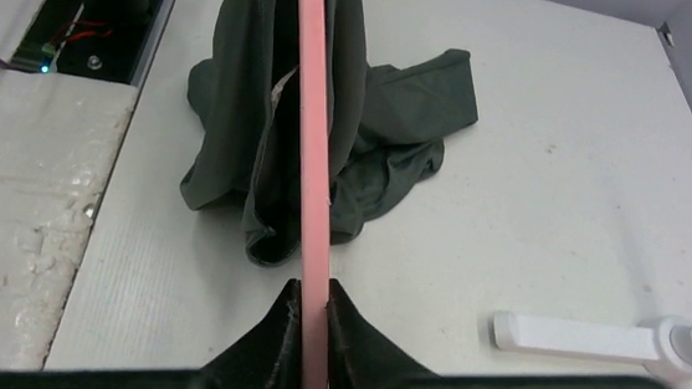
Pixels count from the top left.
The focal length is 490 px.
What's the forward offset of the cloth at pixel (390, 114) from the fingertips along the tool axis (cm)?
31.3 centimetres

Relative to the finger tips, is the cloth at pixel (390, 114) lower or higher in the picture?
higher

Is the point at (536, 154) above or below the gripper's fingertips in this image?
above

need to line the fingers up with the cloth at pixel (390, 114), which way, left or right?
right

